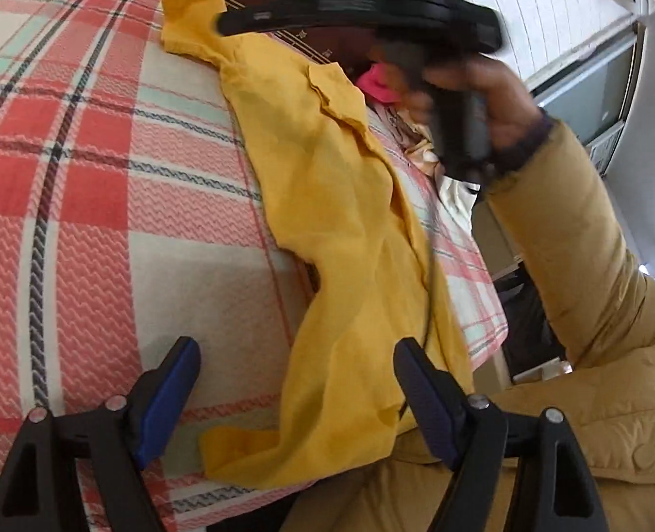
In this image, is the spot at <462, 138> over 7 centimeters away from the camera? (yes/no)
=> yes
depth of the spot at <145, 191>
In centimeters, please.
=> The spot at <145, 191> sits about 13.2 centimeters away.
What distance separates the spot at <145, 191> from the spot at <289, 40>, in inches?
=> Roughly 18.6 inches in a straight line.
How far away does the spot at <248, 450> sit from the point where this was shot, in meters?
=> 0.106 meters or so.
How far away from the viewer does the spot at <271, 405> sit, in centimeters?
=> The spot at <271, 405> sits about 13.1 centimeters away.
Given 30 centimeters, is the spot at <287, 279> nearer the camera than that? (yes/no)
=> yes
